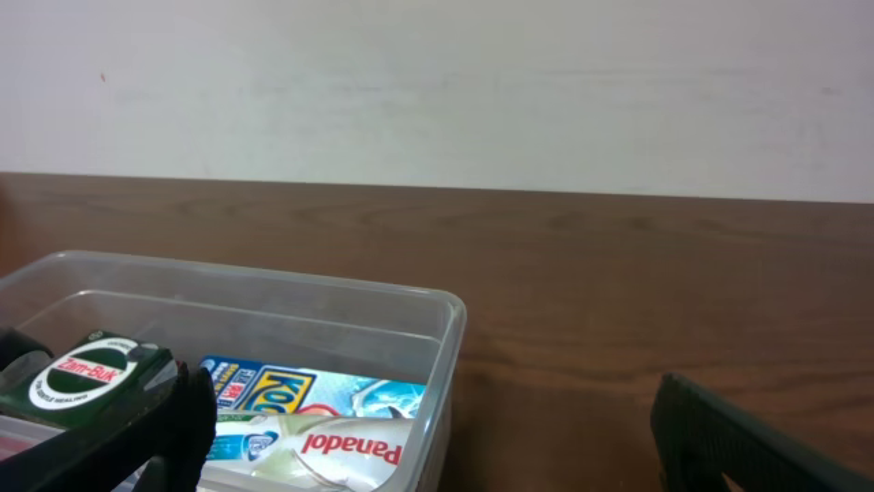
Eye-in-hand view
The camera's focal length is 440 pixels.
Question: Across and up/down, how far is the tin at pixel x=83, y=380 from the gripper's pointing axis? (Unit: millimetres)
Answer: 207mm to the left; 109mm down

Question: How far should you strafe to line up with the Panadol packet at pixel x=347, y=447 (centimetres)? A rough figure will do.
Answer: 4cm to the left

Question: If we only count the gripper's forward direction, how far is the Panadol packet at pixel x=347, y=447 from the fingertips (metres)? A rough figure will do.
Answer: 0.08m

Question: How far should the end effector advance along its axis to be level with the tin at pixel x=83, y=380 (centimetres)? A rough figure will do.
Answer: 13cm

